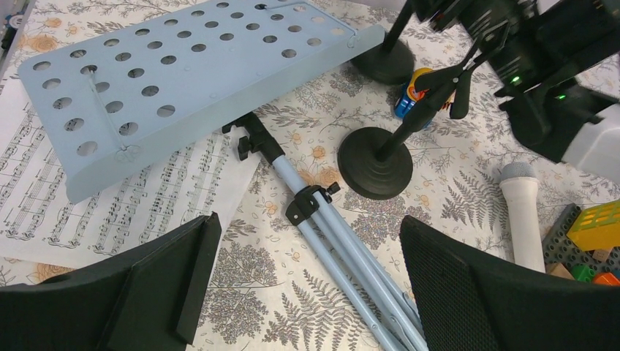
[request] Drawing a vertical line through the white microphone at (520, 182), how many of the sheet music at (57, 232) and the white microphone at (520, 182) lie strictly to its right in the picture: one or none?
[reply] None.
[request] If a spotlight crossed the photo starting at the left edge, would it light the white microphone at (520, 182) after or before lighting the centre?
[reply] After.
